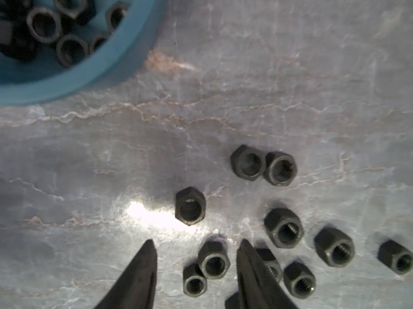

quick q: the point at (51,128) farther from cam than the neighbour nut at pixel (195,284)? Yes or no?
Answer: No.
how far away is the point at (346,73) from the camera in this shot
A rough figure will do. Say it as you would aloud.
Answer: Five inches.
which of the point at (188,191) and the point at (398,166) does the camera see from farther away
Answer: The point at (398,166).
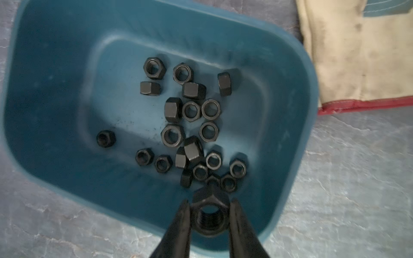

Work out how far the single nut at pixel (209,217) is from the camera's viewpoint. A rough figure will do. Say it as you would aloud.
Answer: Four inches.
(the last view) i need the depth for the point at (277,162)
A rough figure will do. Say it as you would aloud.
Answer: Five inches.
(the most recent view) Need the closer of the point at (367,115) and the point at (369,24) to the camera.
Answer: The point at (369,24).
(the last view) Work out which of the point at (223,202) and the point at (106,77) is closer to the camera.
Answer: The point at (223,202).
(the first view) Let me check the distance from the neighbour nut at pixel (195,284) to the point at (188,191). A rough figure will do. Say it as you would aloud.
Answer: Three inches.
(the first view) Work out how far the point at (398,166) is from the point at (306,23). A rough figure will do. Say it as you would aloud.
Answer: Five inches.
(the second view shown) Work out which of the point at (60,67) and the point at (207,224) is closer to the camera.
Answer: The point at (207,224).
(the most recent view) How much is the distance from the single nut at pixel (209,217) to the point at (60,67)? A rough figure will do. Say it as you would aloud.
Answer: Eight inches.
